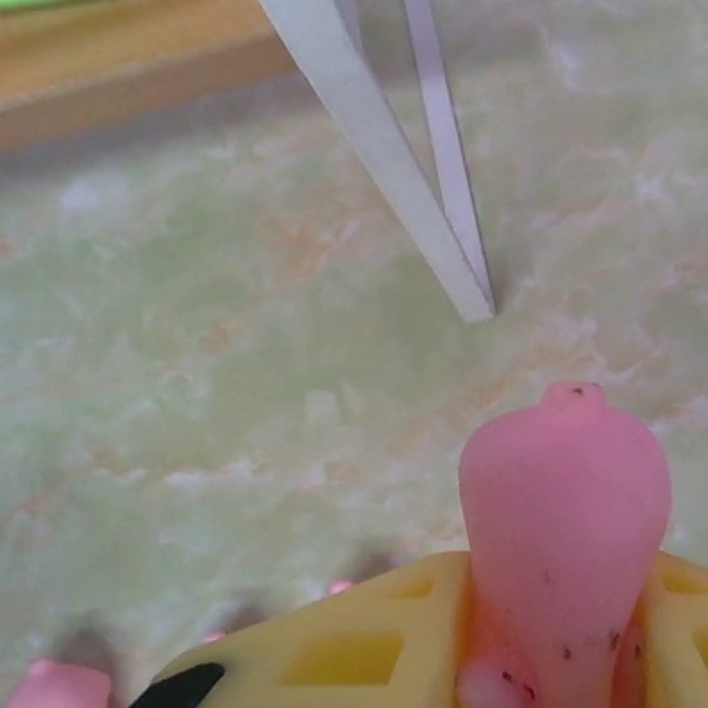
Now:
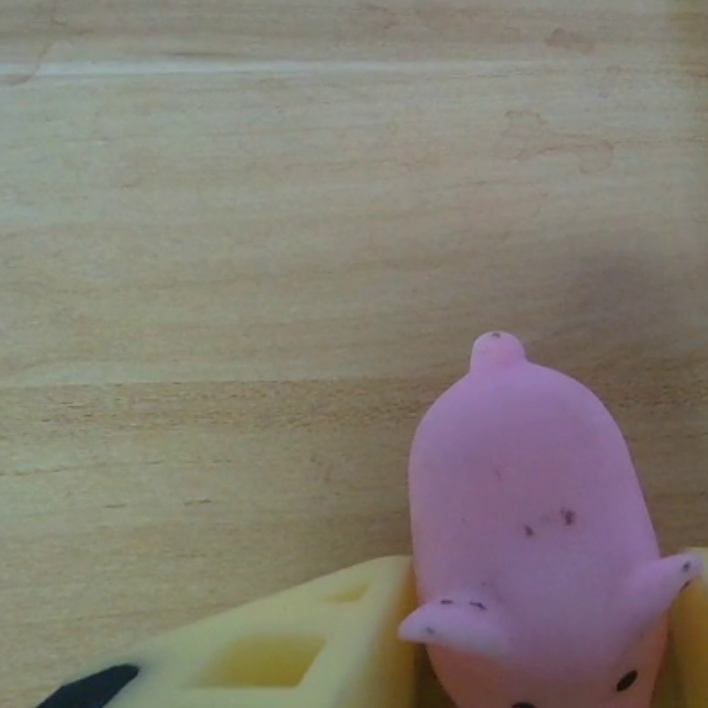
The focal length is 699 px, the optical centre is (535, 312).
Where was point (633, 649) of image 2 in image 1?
moved
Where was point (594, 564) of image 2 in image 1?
moved
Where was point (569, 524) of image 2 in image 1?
moved
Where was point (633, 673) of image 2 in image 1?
moved
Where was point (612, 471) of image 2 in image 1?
moved
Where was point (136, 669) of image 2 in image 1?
on the gripper
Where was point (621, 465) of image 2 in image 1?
moved
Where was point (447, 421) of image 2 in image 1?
moved
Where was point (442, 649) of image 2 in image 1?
moved
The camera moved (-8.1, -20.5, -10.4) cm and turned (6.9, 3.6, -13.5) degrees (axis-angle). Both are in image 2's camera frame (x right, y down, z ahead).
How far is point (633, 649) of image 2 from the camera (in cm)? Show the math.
In image 1: it moved, so can't triangulate
Estimated depth ≈ 7.8 cm
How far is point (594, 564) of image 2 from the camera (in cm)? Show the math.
In image 1: it moved, so can't triangulate
Estimated depth ≈ 7.9 cm
